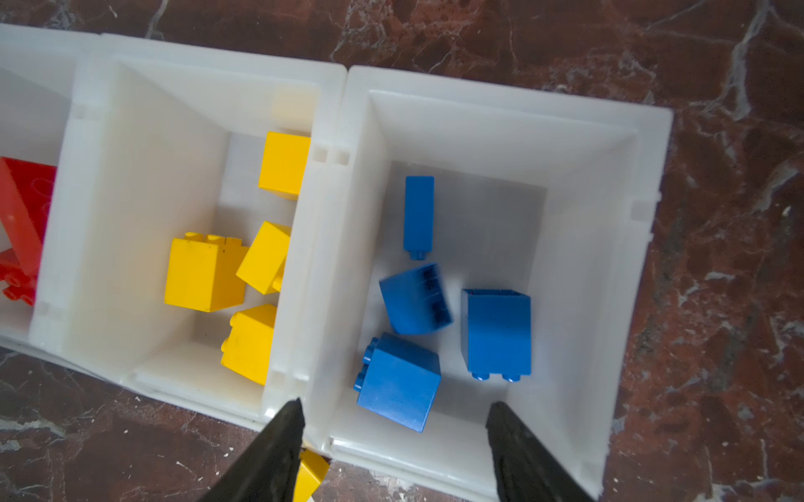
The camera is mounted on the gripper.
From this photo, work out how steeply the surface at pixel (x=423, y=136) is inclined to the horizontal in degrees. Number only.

89

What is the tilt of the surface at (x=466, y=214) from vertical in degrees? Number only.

89

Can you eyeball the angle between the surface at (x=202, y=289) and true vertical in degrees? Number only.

87

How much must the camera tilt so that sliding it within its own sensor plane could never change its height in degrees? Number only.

6

